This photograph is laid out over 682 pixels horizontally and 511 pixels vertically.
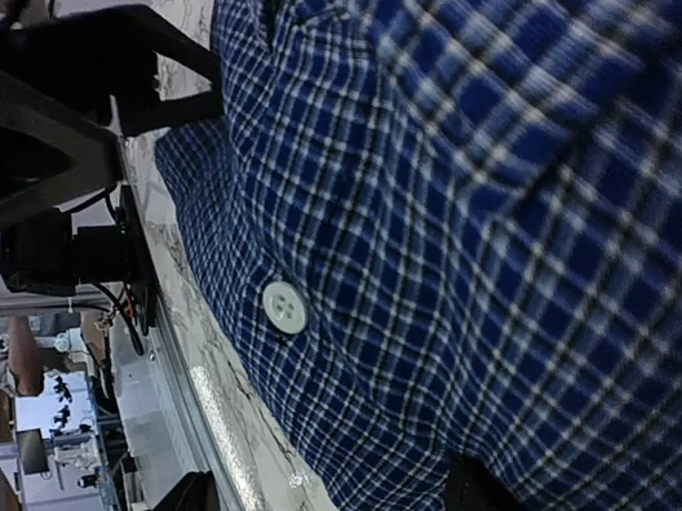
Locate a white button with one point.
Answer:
(283, 306)

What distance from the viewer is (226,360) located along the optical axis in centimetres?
22.9

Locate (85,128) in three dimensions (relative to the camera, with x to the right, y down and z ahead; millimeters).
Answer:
(-71, -36, 108)

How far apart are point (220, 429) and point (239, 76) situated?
205 millimetres

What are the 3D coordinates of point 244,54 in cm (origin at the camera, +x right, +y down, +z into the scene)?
(-2.7, -5.8, 11.8)

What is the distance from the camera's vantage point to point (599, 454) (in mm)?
59

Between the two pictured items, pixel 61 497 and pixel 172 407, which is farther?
pixel 61 497

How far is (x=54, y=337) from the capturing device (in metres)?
1.169

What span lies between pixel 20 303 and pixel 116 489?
267.6 cm

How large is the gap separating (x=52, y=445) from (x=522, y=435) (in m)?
3.674

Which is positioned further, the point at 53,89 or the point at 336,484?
the point at 53,89

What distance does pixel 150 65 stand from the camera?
0.611 feet

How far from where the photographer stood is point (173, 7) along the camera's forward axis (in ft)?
1.028

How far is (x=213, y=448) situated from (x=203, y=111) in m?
0.210

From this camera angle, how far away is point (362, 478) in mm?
113

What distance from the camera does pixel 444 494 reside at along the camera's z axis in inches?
3.74

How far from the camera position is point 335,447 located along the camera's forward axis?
0.117m

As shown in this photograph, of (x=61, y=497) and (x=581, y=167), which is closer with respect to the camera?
(x=581, y=167)
